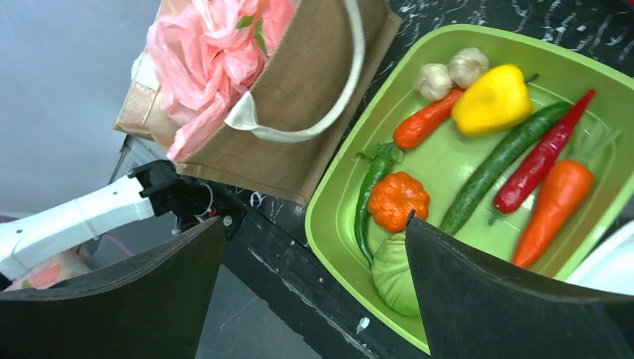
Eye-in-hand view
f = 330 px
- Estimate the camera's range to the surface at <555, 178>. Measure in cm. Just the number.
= 36.4
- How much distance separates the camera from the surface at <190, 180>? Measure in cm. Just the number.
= 55.9
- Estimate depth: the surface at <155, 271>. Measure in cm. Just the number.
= 8.7
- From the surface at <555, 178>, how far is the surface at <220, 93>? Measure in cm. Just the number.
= 39.0
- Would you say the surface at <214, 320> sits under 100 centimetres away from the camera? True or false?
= true
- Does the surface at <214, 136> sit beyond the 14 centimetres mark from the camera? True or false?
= true
